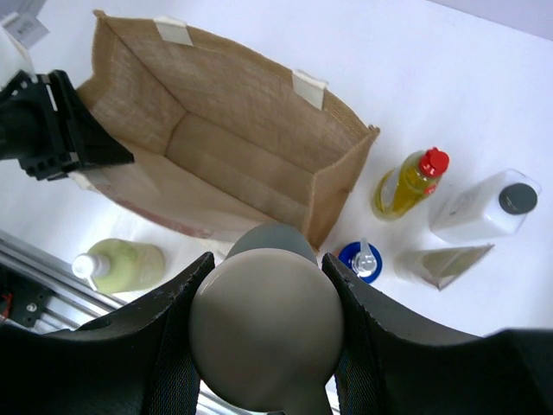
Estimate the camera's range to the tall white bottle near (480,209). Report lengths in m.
About 0.406 m
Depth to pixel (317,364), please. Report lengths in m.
About 0.098 m
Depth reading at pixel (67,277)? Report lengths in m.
About 0.584 m
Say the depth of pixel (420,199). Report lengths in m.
About 0.427 m
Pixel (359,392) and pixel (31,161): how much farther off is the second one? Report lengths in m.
About 0.265 m
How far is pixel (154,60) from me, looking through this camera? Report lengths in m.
About 0.438 m
